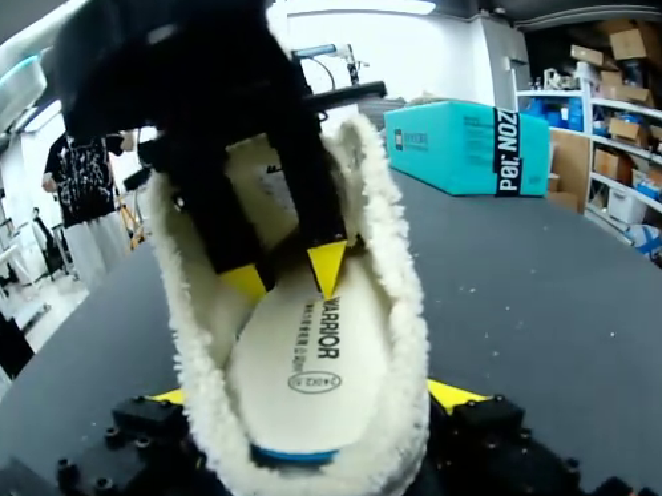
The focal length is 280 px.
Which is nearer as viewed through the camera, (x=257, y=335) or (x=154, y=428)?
(x=154, y=428)

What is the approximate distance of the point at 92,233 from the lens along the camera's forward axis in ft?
3.903

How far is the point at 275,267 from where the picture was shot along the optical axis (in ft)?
0.541

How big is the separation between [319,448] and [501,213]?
14.16 inches

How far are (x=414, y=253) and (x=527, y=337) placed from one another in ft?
0.392

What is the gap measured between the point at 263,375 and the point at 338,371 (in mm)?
26

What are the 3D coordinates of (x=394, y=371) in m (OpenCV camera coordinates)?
(0.016, 0.030, 0.063)

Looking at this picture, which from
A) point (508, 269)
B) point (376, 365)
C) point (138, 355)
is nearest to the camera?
point (376, 365)

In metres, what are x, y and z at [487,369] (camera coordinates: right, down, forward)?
(0.075, 0.055, 0.108)

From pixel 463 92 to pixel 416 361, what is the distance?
170.49 inches

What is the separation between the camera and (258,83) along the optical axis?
97 millimetres

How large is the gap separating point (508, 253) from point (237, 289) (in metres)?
0.221

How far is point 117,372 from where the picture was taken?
118mm

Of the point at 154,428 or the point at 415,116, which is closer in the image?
the point at 154,428

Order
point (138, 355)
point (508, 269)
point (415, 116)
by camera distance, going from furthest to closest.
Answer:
point (415, 116) → point (508, 269) → point (138, 355)

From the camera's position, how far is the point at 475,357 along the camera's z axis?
0.117 metres

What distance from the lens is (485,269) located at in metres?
0.192

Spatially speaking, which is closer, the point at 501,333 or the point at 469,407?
the point at 469,407

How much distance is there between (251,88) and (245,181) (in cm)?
5.1

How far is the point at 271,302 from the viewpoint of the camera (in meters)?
0.136

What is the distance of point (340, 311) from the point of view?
0.402 ft

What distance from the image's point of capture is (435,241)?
244 millimetres

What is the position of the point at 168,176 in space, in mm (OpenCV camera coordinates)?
(-75, -35, 111)
